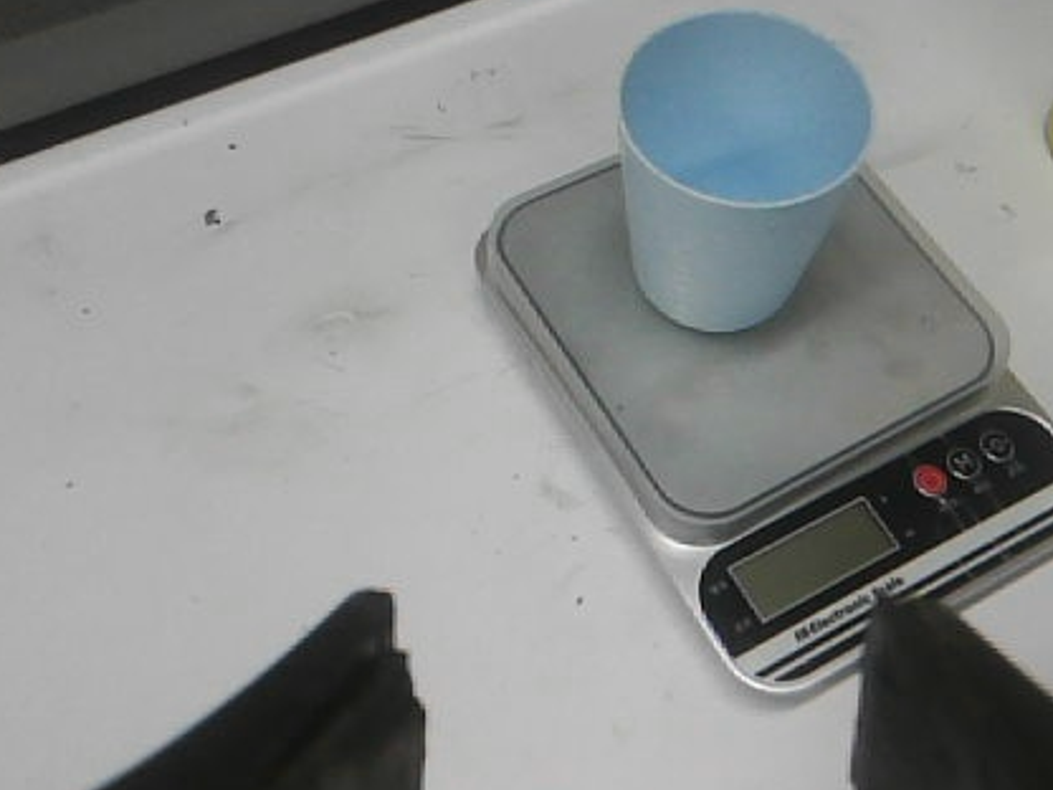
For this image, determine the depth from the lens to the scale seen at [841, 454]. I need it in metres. It's roughly 0.400 m from the lens.
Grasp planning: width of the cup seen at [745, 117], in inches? Roughly 2.7 in.
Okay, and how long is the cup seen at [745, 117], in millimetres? It's 99 mm long.
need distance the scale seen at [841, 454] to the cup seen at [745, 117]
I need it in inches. About 4.4 in.
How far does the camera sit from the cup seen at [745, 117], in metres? 0.397 m from the camera.
